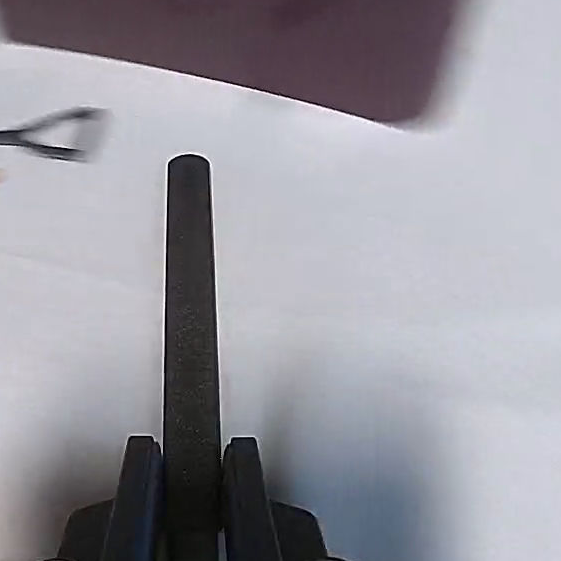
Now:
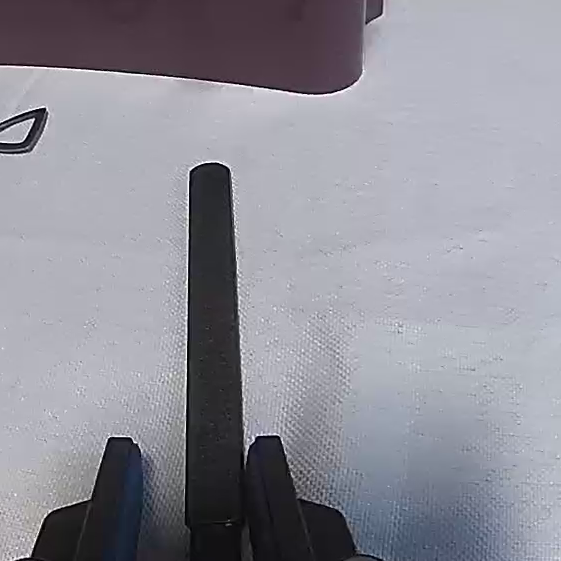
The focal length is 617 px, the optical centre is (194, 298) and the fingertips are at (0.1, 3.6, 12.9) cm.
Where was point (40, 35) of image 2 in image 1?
[90, 19]
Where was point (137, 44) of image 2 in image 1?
[200, 42]
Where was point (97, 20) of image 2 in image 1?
[161, 14]
